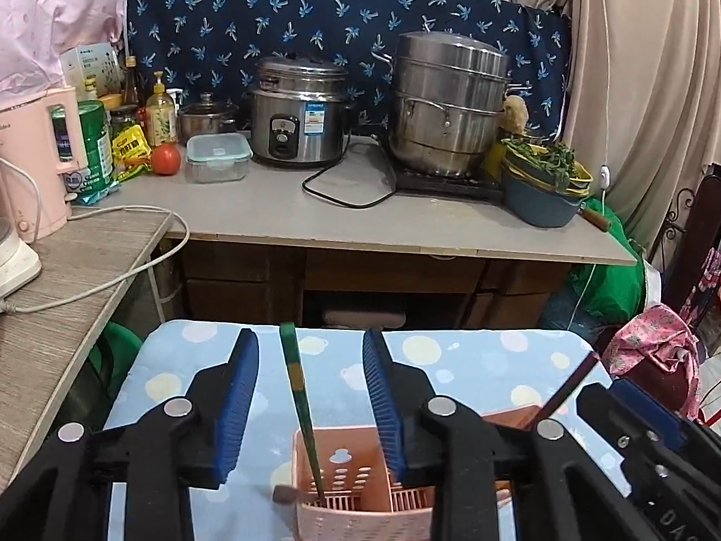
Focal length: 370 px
When the rice cooker and the tomato at column 166, row 158 are slid together sideways, which edge of the rice cooker makes contact, left or right? Answer: Left
Which way must the camera pan, right or left, for the steel pot at column 203, row 117 to leave the frame without ever passing the middle? Answer: Right
Which way would a fan aimed from the rice cooker at the tomato at column 166, row 158 push the air, right or left as seen by the camera? Answer: Left
Moving the steel pot at column 203, row 117 the least distance sideways to touch a side border, which border, left or right, would it touch? Answer: Left
